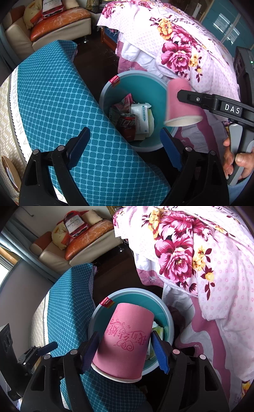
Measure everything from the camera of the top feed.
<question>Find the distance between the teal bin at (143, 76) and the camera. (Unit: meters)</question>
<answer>About 0.299 m.</answer>
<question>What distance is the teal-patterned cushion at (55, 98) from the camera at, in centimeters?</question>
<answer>About 16.6 cm.</answer>
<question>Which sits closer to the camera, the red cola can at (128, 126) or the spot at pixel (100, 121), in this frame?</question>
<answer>The spot at pixel (100, 121).</answer>
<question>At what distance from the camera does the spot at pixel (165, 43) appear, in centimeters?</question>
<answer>About 25.9 cm.</answer>
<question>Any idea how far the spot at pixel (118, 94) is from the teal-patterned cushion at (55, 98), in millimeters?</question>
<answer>About 221 mm.</answer>
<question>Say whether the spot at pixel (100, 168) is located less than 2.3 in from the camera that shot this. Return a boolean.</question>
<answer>False</answer>
